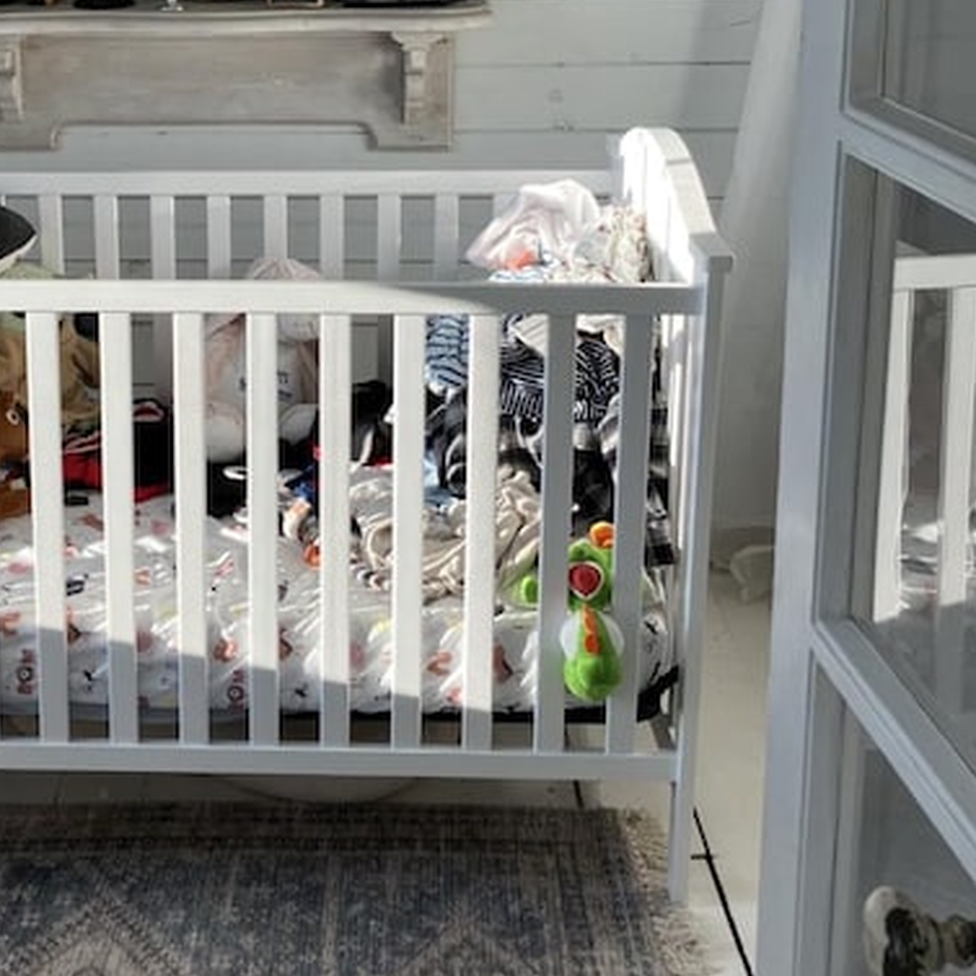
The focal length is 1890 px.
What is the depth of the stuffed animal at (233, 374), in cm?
307.8
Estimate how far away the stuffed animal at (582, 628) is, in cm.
250.0
